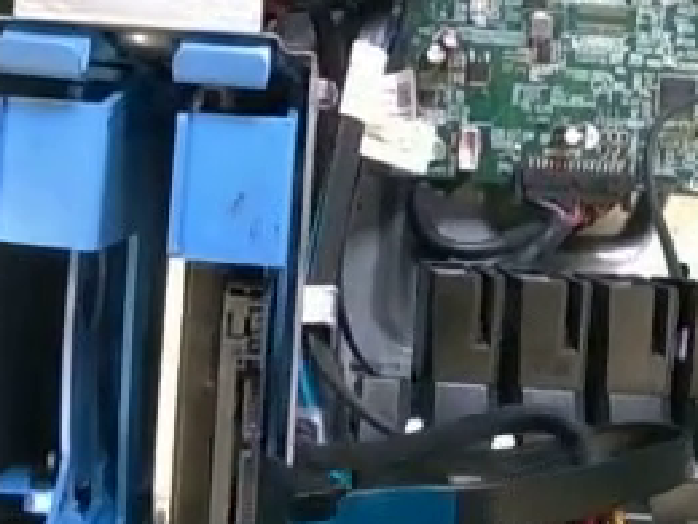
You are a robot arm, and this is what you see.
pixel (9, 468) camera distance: 239mm.
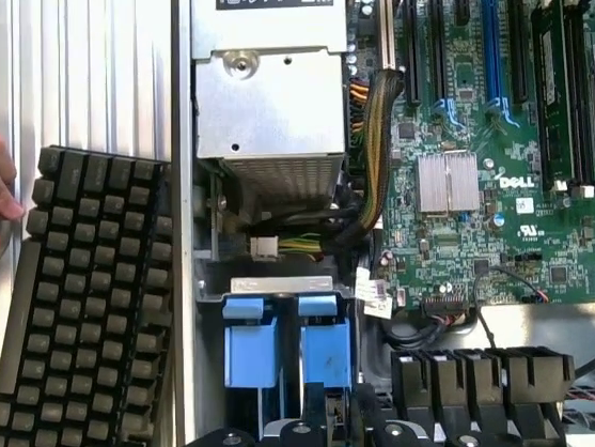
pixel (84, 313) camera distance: 322mm.
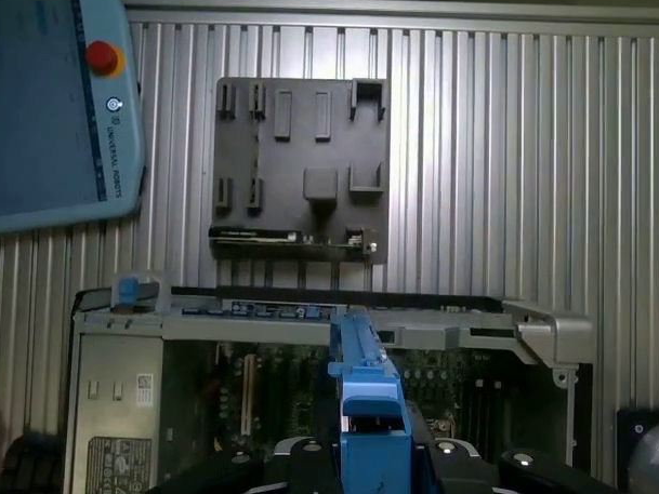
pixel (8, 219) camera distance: 483mm.
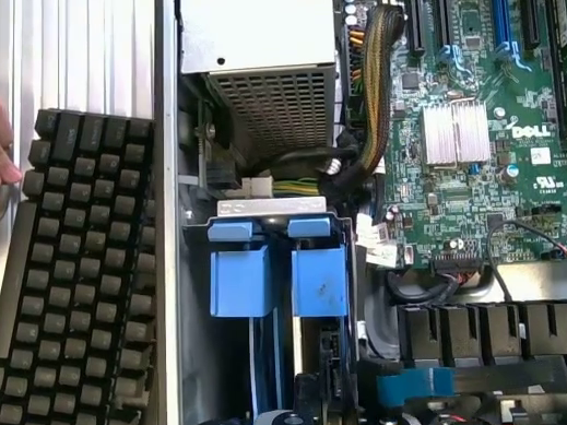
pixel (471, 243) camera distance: 300mm.
